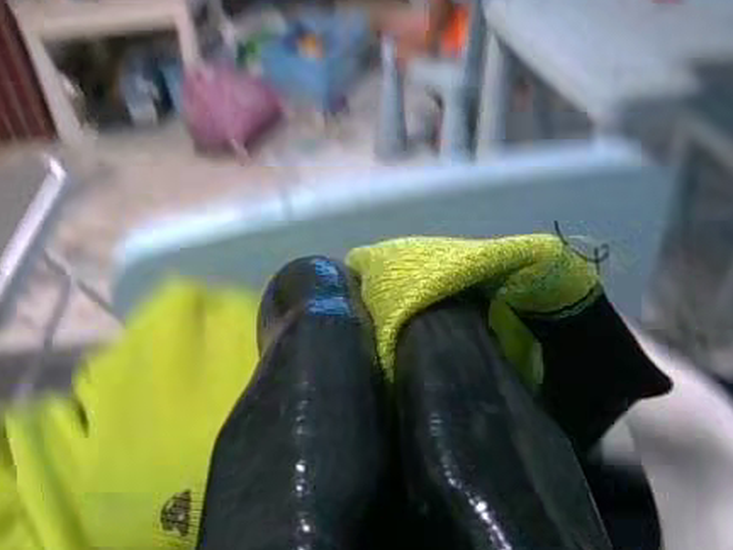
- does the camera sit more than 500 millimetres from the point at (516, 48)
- Yes.
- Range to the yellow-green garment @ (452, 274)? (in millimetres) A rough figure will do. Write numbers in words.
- Seventy-eight millimetres.
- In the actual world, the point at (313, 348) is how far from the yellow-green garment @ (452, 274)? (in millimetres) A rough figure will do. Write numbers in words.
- Twenty millimetres.
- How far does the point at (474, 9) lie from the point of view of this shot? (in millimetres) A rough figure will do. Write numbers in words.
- One thousand two hundred eighty-four millimetres.
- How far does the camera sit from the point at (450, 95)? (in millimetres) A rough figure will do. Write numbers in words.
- One thousand three hundred seventy-three millimetres.
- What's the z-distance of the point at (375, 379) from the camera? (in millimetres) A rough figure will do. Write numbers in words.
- Sixty-eight millimetres.
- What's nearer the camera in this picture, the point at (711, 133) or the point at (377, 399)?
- The point at (377, 399).
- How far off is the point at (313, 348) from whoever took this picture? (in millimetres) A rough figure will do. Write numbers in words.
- Sixty-seven millimetres.
